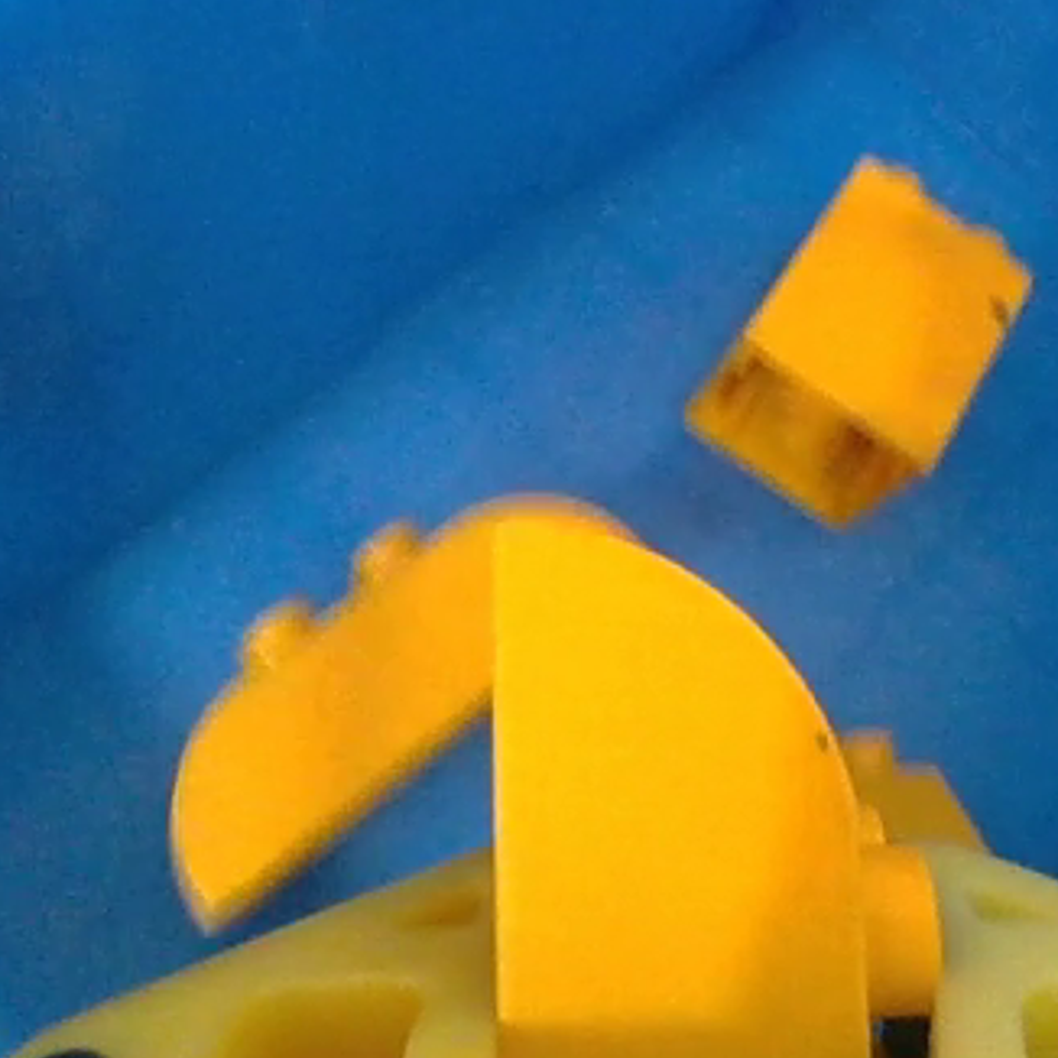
Input: Sliding a ruler held flat across the picture from its top edge downward, which of the curved yellow-orange lego located at (647, 858) or the yellow-orange brick located at (855, 342) does the ruler reach first?
(A) the yellow-orange brick (B) the curved yellow-orange lego
Output: A
Input: If the gripper were directly over the curved yellow-orange lego located at (647, 858) but should be over the yellow-orange brick located at (855, 342), which way should it shift to correct the error, right or left?
(A) right (B) left
Output: A
Input: Were this image turned on its side clockwise, would the curved yellow-orange lego located at (647, 858) be shown below or above the yellow-orange brick located at (855, 342)?
(A) below (B) above
Output: B
Input: Would the curved yellow-orange lego located at (647, 858) have a bigger row number than the yellow-orange brick located at (855, 342) in an image array where row 0 is the top?
(A) yes (B) no
Output: A
